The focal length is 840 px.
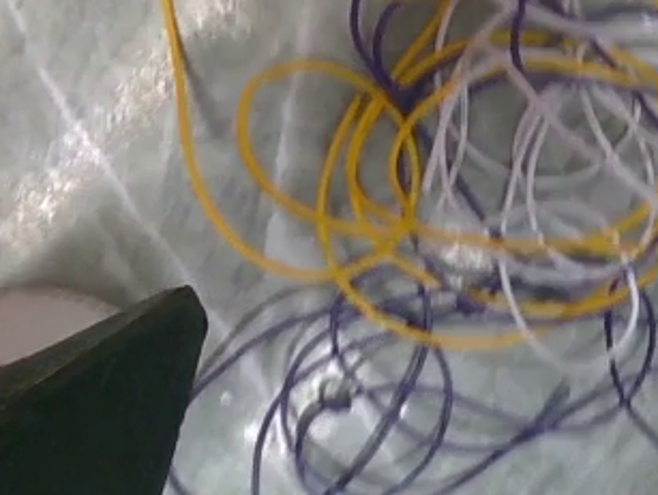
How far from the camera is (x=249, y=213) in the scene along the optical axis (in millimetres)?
229

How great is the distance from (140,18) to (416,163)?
78 mm

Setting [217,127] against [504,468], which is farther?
[504,468]

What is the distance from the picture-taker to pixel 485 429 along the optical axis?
0.816 ft

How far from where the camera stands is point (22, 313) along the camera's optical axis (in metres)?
0.215

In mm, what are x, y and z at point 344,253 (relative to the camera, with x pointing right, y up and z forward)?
(5, -2, 233)

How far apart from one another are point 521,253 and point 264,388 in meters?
0.082

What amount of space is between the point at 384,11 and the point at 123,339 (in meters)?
0.123

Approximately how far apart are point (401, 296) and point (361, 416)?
1.54 inches

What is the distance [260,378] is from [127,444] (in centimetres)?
11.8

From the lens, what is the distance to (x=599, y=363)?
0.797 ft

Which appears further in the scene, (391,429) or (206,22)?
(391,429)

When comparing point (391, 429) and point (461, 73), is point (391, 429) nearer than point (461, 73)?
No

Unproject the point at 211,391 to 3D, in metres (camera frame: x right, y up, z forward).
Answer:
(-0.032, -0.040, 0.244)

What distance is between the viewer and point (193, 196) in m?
0.228

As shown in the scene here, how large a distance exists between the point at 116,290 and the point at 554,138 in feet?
0.408

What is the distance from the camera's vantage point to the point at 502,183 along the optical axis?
0.227 m

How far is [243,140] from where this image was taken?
224mm

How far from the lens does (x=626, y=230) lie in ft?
0.757

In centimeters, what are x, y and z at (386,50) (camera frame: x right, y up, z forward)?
(1.5, 5.1, 21.6)

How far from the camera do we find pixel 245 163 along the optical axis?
0.226m
